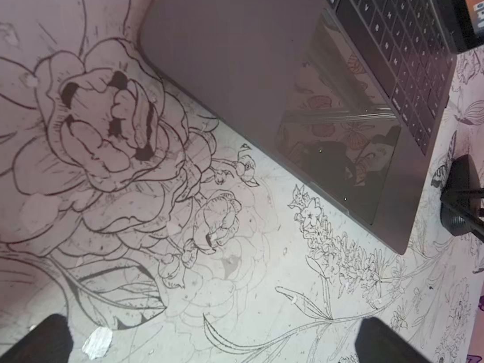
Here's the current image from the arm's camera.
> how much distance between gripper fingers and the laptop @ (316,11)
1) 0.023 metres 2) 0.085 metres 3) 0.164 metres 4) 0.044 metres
3
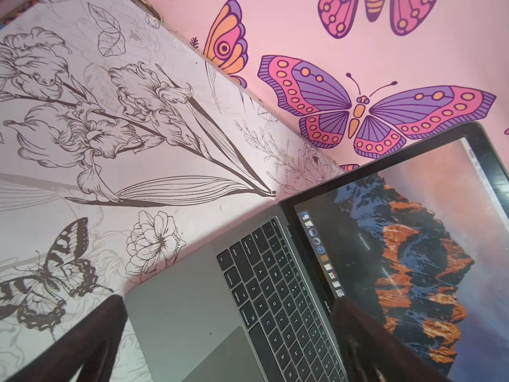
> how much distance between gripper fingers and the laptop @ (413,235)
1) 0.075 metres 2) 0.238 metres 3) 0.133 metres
2
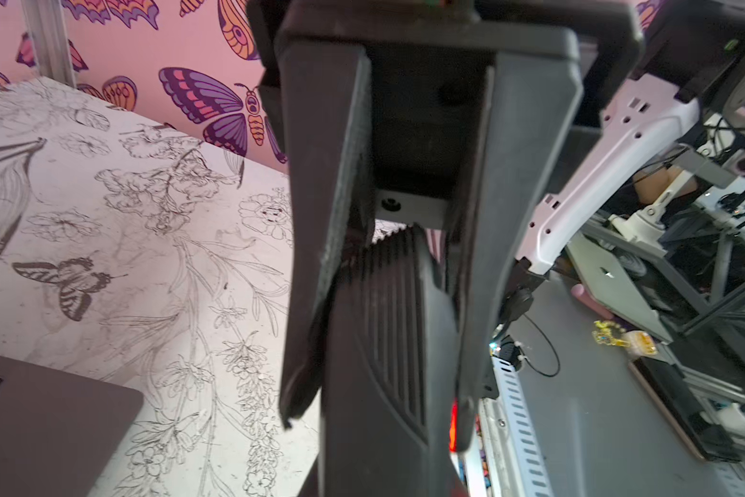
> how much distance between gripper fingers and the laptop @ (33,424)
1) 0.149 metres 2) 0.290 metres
2
